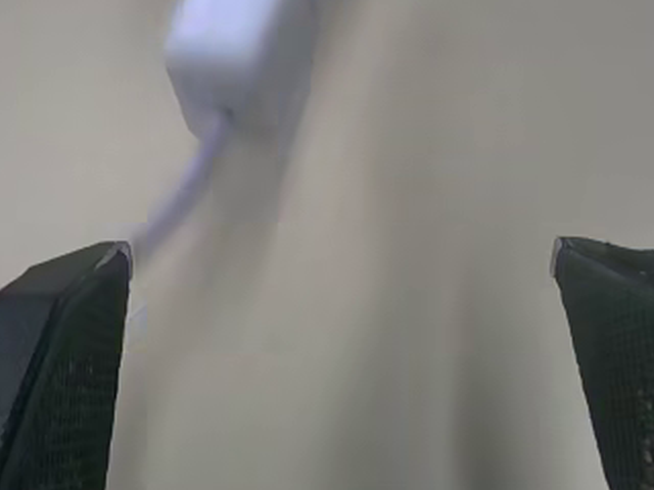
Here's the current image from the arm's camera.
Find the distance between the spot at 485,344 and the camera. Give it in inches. 6.0 inches
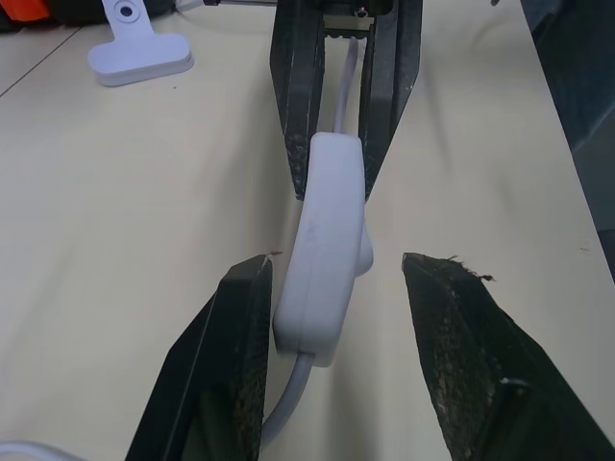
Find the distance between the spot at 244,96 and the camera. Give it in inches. 10.6 inches
